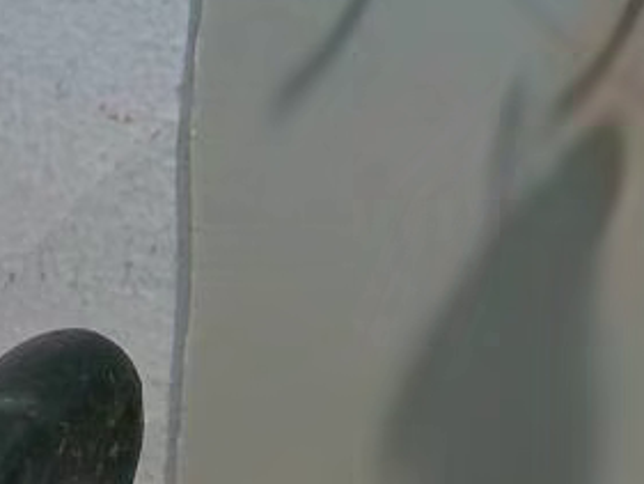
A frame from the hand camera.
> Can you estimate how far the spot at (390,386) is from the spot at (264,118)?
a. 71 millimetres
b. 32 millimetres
a
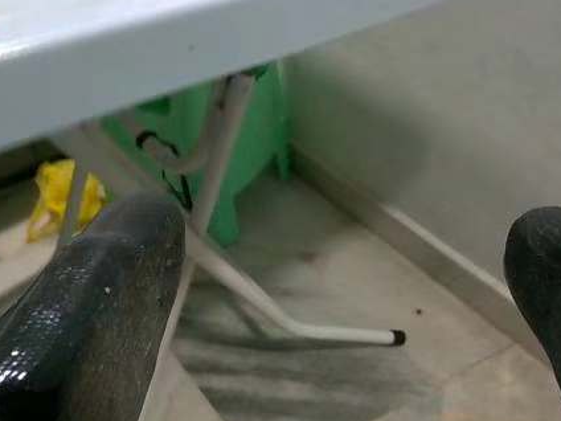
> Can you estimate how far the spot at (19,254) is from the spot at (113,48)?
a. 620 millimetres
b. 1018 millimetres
b
